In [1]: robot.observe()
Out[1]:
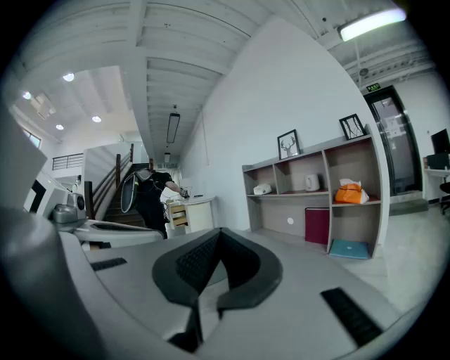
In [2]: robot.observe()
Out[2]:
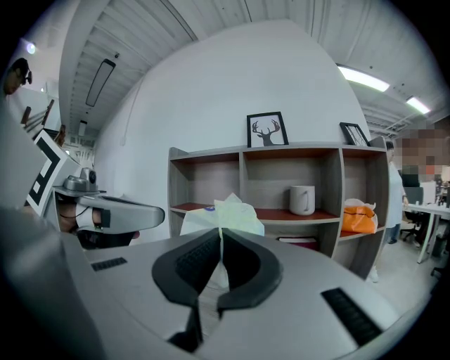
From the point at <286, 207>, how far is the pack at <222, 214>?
~0.36 meters.
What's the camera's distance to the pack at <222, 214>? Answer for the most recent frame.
~0.12 meters.
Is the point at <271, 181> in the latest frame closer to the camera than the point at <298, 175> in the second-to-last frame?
Yep.
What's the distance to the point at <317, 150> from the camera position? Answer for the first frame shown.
~0.42 meters.
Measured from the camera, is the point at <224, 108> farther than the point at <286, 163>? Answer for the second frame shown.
Yep.
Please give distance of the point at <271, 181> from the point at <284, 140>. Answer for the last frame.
~0.17 meters.
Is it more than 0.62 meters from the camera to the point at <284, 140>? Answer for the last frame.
Nope.
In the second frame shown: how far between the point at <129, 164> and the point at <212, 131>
~0.91 meters.
